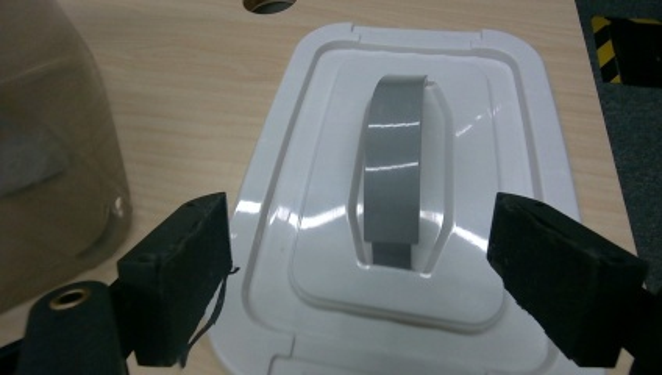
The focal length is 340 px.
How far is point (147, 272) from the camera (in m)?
0.062
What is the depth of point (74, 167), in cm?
21.4
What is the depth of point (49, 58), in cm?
27.1
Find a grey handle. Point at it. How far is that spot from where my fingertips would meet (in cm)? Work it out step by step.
Where the fingertips would meet: at (357, 213), depth ≈ 11.2 cm
Grey handle: at (400, 167), depth ≈ 14.2 cm
Ahead = object depth − fingertip depth = 14.2 − 11.2 = 3.0 cm
Right of the fingertips ≈ 2.1 cm
Down from the fingertips ≈ -1.7 cm
Total distance = √(ahead² + right² + down²) = √(3.0² + 2.1² + (-1.7)²) = 4.0 cm
